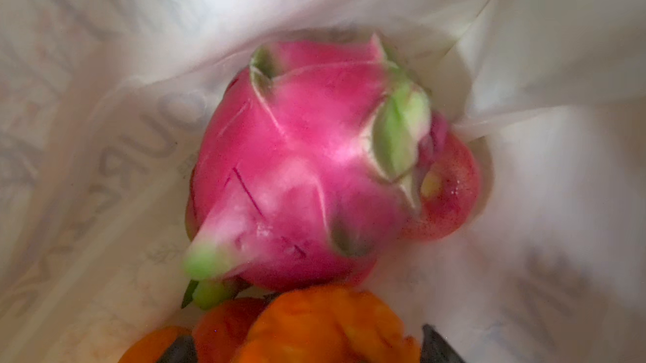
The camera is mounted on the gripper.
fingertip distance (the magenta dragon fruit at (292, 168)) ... 0.049 metres
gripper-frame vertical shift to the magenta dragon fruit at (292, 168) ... up by 0.046 metres
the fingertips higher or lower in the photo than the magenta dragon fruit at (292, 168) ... lower
